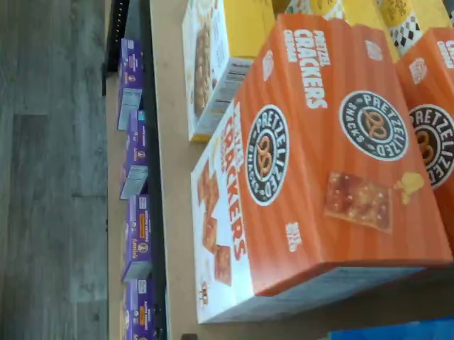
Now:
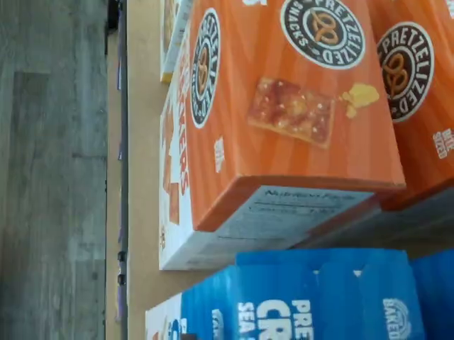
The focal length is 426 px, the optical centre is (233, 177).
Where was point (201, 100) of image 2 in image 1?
[264, 182]
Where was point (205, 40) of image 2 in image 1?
[266, 130]
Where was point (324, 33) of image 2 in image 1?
[375, 130]
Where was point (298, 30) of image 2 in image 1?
[355, 128]
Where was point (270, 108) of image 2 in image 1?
[341, 199]
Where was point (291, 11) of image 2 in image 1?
[347, 112]
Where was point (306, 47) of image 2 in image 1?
[363, 143]
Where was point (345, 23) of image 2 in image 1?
[390, 119]
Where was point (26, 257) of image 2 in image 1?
[27, 300]
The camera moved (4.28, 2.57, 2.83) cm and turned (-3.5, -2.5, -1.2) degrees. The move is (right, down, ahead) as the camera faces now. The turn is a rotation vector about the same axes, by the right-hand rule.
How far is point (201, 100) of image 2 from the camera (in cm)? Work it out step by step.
In image 1: (264, 182)
Lens distortion: small
Without the rotation = (264, 182) rotated by (3.5, 2.5, 1.2) degrees = (283, 157)
Shift in x = 283 - 201 = 82 px
Pixels from centre = 283 - 233 = 50 px
Depth = (focal length · move right - pixels from centre · move ahead) / shift = (426 · 4.28 - 50 · 2.83) / 82 = (1823.28 - 141.5) / 82 = 1681.78 / 82 = 20.5 cm
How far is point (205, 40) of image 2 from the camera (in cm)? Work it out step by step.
In image 1: (266, 130)
Lens distortion: small
Without the rotation = (266, 130) rotated by (3.5, 2.5, 1.2) degrees = (286, 104)
Shift in x = 286 - 205 = 81 px
Pixels from centre = 286 - 233 = 53 px
Depth = (focal length · move right - pixels from centre · move ahead) / shift = (426 · 4.28 - 53 · 2.83) / 81 = (1823.28 - 149.99) / 81 = 1673.29 / 81 = 20.7 cm
